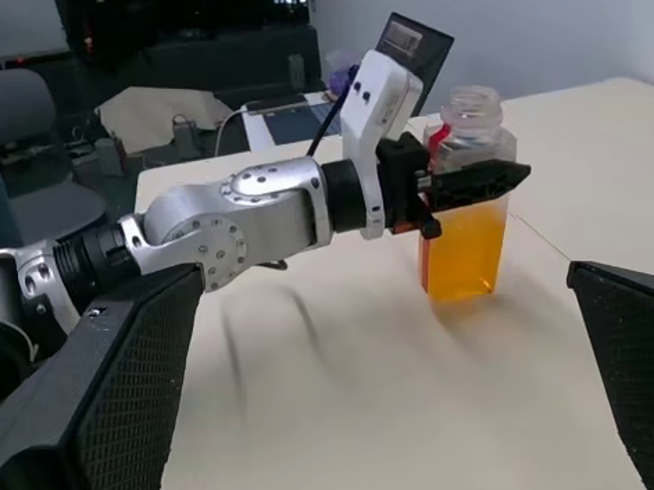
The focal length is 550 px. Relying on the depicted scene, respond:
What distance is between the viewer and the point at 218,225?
31.2cm

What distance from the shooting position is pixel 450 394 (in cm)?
35.5

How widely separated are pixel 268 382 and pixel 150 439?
12.22 inches

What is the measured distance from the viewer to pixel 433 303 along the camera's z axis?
0.43 meters

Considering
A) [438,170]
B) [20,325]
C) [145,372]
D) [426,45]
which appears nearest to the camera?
[145,372]

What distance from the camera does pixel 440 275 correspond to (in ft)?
1.40

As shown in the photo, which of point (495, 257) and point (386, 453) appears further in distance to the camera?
point (495, 257)

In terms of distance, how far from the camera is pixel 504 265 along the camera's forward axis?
457 millimetres

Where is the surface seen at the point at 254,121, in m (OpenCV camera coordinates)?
(-0.141, -0.241, 1.061)

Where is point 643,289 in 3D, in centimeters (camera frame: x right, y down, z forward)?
(4.7, 0.7, 8.1)

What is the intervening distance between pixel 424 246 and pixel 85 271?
24.2 cm

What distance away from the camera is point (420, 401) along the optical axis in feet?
1.16

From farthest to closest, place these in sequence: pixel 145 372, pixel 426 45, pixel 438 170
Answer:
pixel 426 45
pixel 438 170
pixel 145 372

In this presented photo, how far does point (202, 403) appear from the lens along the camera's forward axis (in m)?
0.37

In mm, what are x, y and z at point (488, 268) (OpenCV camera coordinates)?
(125, 19, 424)

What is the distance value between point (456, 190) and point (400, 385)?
0.13m

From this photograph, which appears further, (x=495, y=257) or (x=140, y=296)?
(x=495, y=257)

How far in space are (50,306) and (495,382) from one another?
0.27 meters

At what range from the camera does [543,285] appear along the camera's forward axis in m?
0.43

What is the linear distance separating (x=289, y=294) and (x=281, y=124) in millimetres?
650

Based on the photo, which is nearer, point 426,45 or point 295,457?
point 295,457

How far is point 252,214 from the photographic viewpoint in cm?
32.0

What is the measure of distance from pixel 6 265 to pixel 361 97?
0.22 meters
